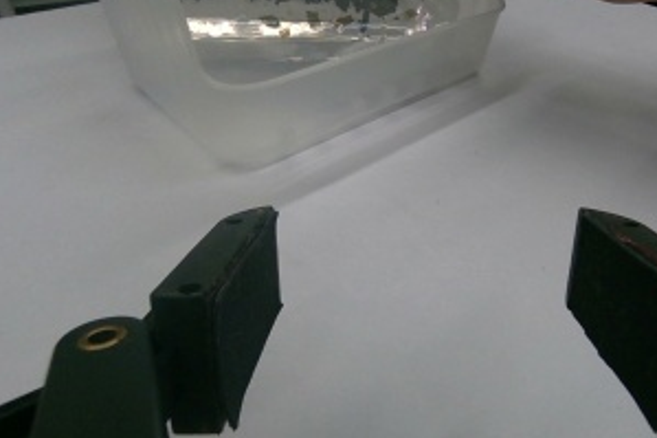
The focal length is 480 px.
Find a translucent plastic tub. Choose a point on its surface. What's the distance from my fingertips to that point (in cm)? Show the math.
Where the fingertips would meet: at (418, 245), depth ~ 11.4 cm
Translucent plastic tub: at (282, 42), depth ~ 35.8 cm
Forward = object depth - fingertip depth = 35.8 - 11.4 = 24.4 cm
Right of the fingertips ~ -8.2 cm
Down from the fingertips ~ -13.6 cm
Straight-line distance = sqrt(forward**2 + right**2 + down**2) = sqrt(24.4**2 + (-8.2)**2 + (-13.6)**2) = 29.1 cm
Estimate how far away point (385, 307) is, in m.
0.194
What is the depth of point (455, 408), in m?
0.166
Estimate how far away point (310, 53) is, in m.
0.351
